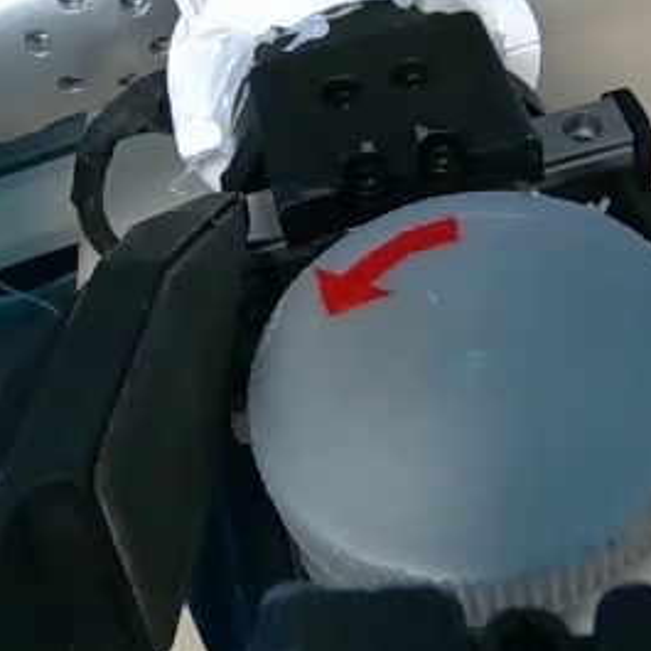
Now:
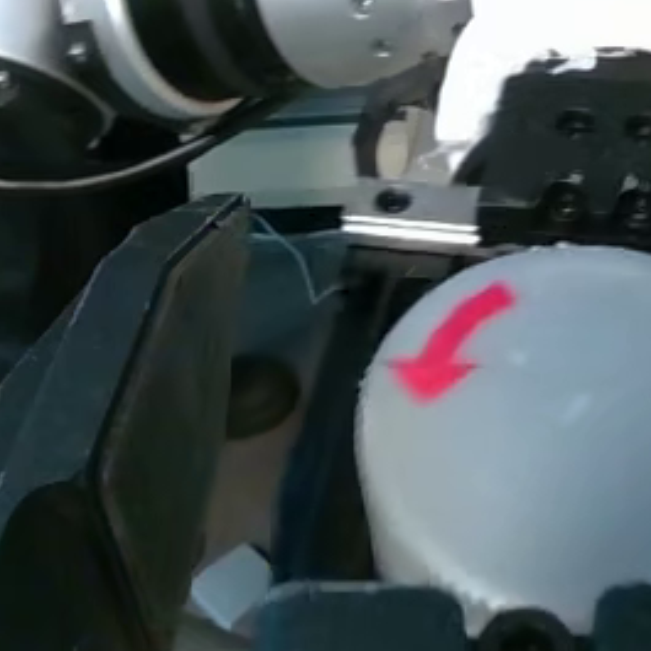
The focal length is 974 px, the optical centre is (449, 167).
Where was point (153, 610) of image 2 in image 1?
on the gripper
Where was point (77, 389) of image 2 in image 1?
on the gripper
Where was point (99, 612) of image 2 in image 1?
on the gripper
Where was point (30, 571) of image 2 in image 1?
on the gripper
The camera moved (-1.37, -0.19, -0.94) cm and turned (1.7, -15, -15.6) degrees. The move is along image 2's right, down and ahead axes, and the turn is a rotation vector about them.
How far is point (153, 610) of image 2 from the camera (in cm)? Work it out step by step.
Same point in image 1: it moves with the camera, so can't triangulate
Depth by eye ≈ 8.4 cm
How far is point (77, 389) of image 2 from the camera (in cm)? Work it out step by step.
Same point in image 1: it moves with the camera, so can't triangulate
Depth by eye ≈ 8.4 cm
